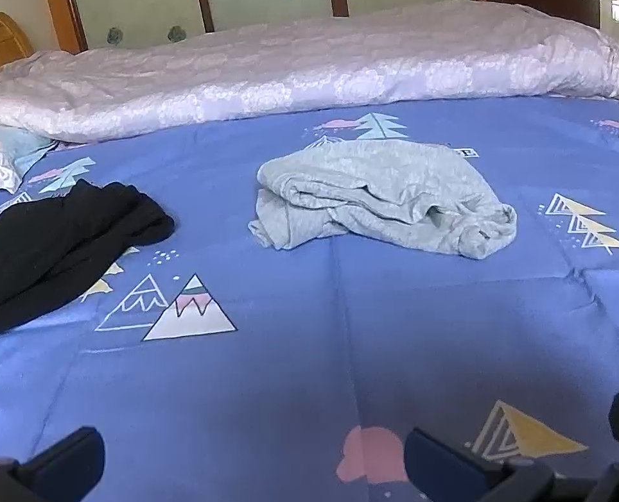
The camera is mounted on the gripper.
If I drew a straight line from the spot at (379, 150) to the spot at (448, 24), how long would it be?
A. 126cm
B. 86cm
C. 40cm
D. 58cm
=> B.
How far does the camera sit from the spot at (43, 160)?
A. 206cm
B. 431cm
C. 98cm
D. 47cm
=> C.
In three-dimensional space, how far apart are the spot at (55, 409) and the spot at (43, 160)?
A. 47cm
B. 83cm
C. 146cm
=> B.
